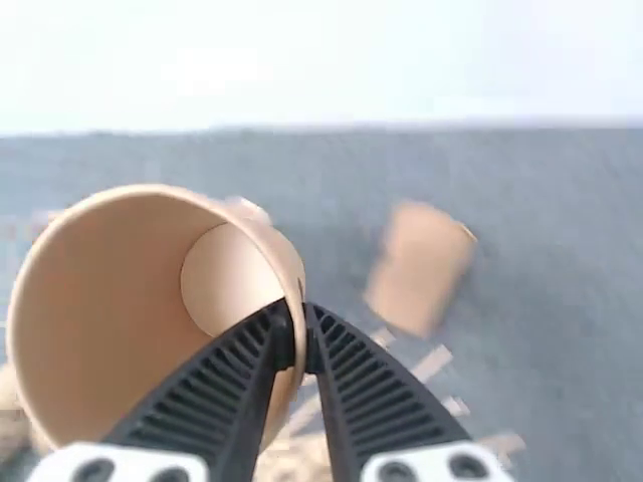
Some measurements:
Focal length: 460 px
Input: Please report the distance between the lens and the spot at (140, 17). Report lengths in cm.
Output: It's 39.7 centimetres away.
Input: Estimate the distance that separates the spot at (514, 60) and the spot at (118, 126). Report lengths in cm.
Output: It comes to 42.3 centimetres.
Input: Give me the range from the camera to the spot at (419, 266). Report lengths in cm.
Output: The spot at (419, 266) sits about 35.6 centimetres away.
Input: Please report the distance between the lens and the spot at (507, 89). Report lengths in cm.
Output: It's roughly 43.4 centimetres from the lens.
